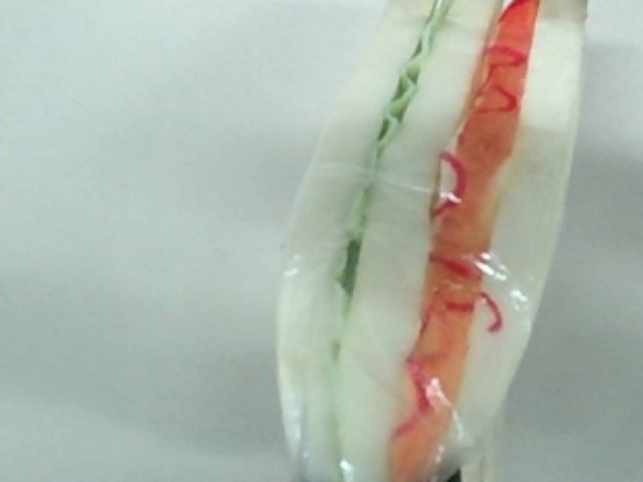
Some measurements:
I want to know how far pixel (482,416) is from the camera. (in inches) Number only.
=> 4.9
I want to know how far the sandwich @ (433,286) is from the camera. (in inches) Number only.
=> 5.1
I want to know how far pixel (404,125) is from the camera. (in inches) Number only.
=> 5.8
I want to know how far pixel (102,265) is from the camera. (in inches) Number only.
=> 11.2
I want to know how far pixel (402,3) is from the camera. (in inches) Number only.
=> 6.8
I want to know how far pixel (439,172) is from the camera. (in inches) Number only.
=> 5.5
